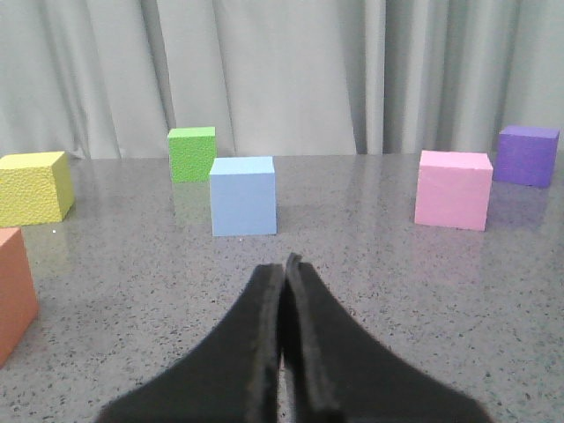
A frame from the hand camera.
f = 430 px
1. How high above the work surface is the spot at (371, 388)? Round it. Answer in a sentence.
Its height is 13 cm.
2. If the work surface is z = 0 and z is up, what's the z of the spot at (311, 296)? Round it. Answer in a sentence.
It's 12 cm up.
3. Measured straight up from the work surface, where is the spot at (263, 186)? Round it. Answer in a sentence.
It's 5 cm up.
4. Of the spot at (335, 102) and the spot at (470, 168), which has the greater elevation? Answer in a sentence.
The spot at (335, 102) is higher.
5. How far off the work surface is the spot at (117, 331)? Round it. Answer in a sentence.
It's 0 cm up.
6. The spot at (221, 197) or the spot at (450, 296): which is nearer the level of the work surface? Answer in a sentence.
It's the spot at (450, 296).
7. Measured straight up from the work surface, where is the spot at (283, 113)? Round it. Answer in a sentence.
It's 7 cm up.
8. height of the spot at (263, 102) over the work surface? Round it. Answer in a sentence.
It's 8 cm up.
